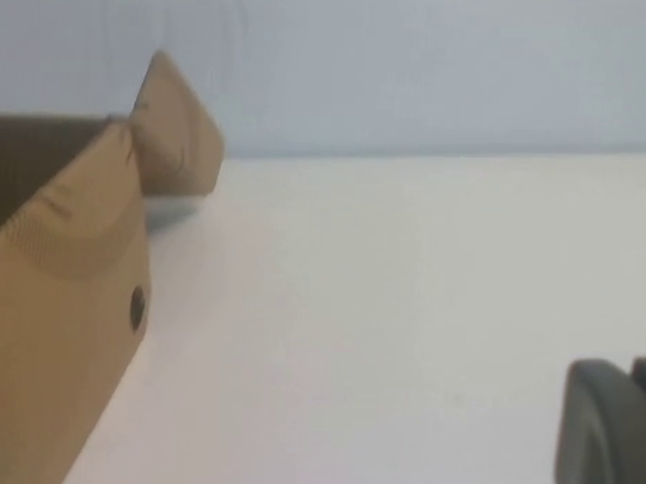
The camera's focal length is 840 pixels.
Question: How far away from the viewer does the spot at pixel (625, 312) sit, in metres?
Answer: approx. 0.501 metres

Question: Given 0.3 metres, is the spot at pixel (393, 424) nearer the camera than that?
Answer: no

